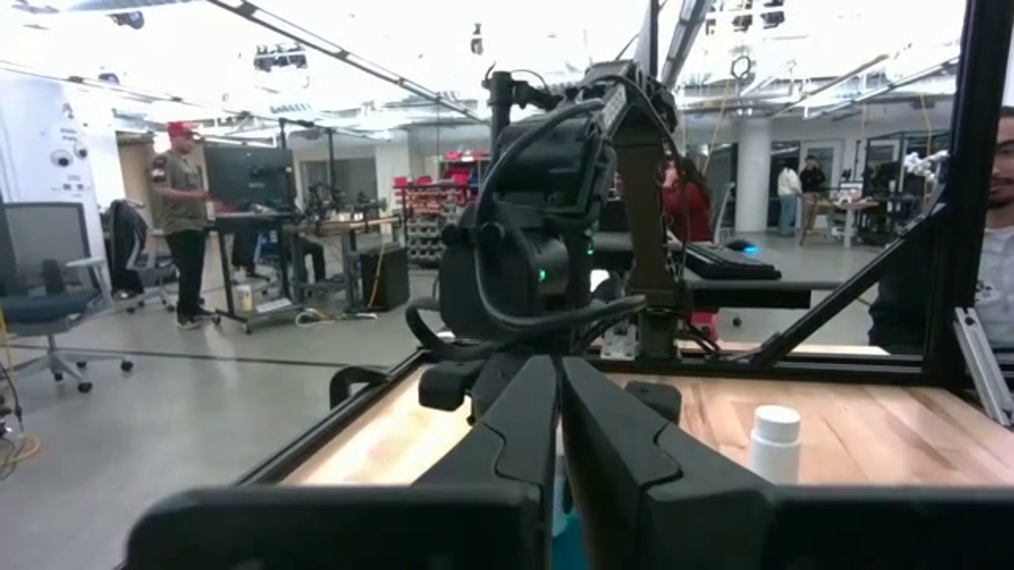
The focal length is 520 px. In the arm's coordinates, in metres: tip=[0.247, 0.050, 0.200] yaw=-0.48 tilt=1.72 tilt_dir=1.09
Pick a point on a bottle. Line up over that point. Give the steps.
Bottle: pixel (772, 459)
Going straight down, the gripper lands: below the image
Gap right in the image: about 0.211 m
Gap up in the image: about 0.301 m
Image right, in the arm's axes = (cos(yaw), sin(yaw)) = (cos(-0.48), sin(-0.48)) = (0.887, -0.462)
Image up, in the arm's axes = (-sin(yaw), cos(yaw)) = (0.462, 0.887)
Move = gap right * image right + gap up * image up = 0.211 * (0.887, -0.462) + 0.301 * (0.462, 0.887) = (0.326, 0.170) m
Goal = tip + move = (0.247, 0.050) + (0.326, 0.170) = (0.573, 0.220) m
Length of the move = sqrt(0.326^2 + 0.170^2) = 0.368 m
Already lined up (within 0.02 m)? 0.368 >= 0.02, so no
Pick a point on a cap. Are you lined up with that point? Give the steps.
Cap: pixel (777, 418)
Going straight down, the gripper lands: below the image
Gap right in the image: about 0.215 m
Gap up in the image: about 0.307 m
Image right, in the arm's axes = (cos(yaw), sin(yaw)) = (cos(-0.48), sin(-0.48)) = (0.887, -0.462)
Image up, in the arm's axes = (-sin(yaw), cos(yaw)) = (0.462, 0.887)
Move = gap right * image right + gap up * image up = 0.215 * (0.887, -0.462) + 0.307 * (0.462, 0.887) = (0.333, 0.173) m
Goal = tip + move = (0.247, 0.050) + (0.333, 0.173) = (0.580, 0.223) m
Length of the move = sqrt(0.333^2 + 0.173^2) = 0.375 m
Lined up (within 0.02 m)? 0.375 >= 0.02, so no
